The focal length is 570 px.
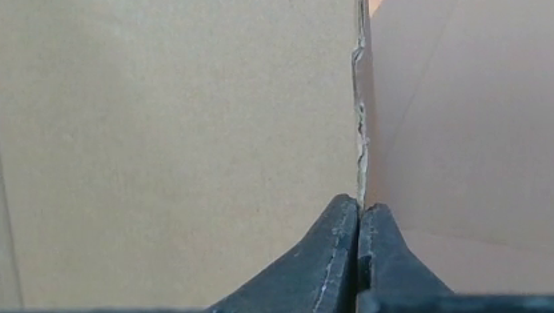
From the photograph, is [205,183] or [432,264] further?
[432,264]

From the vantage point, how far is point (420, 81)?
1.269 feet

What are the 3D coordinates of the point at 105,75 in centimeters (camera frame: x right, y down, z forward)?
(-5.9, -2.9, 21.5)

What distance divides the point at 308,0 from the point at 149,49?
60mm

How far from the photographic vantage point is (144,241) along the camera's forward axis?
219mm

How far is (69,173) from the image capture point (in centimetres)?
22.6

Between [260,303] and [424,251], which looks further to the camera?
[424,251]

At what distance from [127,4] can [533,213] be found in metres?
0.22

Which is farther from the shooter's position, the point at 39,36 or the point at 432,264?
the point at 432,264

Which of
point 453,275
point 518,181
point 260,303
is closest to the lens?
point 260,303

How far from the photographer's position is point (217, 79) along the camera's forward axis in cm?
19.9

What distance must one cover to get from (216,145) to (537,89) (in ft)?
0.79

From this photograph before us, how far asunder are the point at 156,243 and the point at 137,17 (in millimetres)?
80

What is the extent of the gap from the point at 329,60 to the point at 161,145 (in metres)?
0.07

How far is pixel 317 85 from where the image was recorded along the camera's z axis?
0.19 m

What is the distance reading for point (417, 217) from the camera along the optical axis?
0.31 meters

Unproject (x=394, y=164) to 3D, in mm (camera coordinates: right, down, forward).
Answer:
(72, 5, 343)

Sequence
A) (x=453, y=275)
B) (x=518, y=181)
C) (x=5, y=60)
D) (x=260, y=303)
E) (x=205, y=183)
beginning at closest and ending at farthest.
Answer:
(x=260, y=303), (x=205, y=183), (x=5, y=60), (x=453, y=275), (x=518, y=181)

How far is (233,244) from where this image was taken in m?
0.21

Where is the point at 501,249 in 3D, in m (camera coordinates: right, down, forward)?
(0.114, 0.048, 0.277)

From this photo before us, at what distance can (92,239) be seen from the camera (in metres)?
0.23

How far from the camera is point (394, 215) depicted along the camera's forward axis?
317 mm
